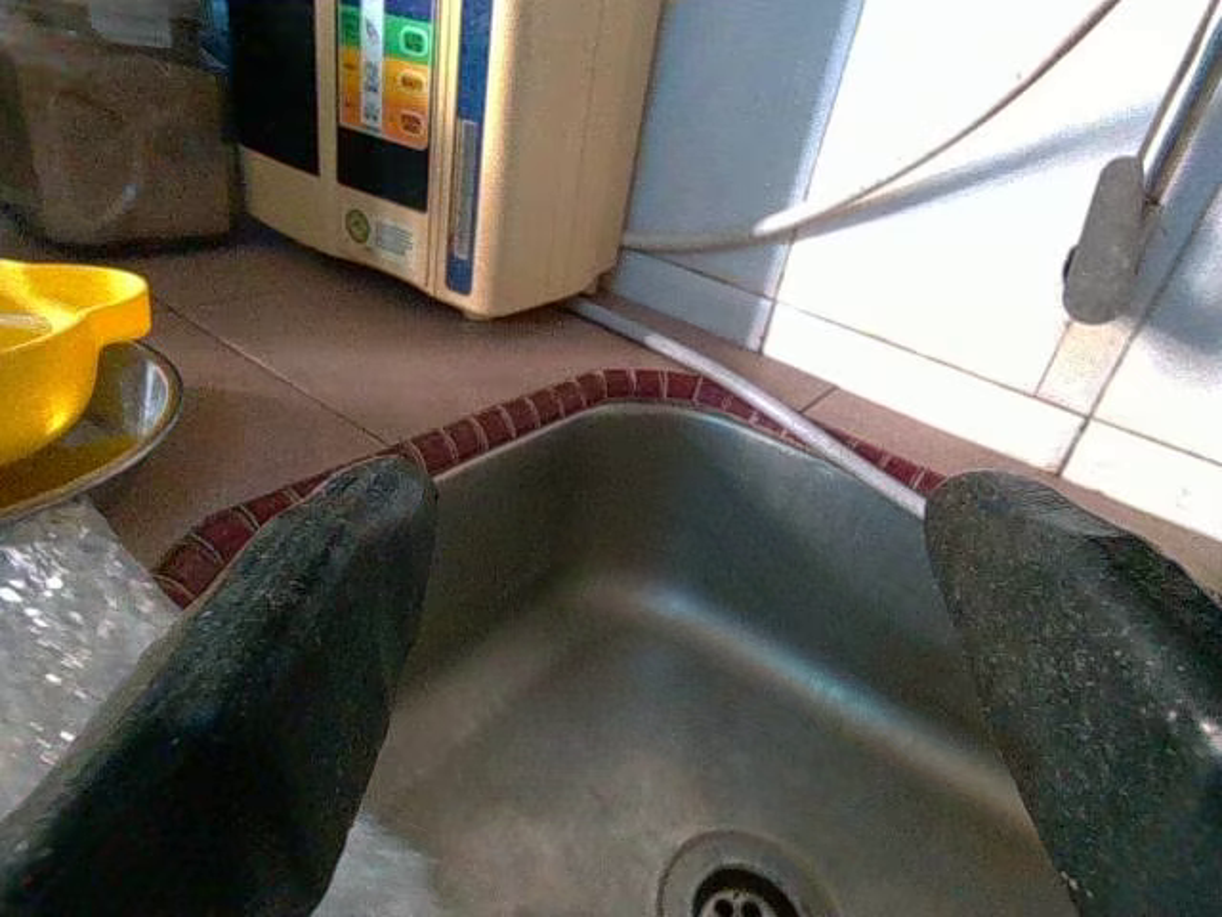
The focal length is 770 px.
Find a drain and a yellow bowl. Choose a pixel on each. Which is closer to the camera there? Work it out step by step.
Drain: at (728, 874), depth ≈ 35.7 cm
Yellow bowl: at (69, 297), depth ≈ 28.2 cm
Compare the depths: 28.2 < 35.7
Answer: yellow bowl
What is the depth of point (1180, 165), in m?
0.339
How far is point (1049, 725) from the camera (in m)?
0.075
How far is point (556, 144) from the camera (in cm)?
39.9
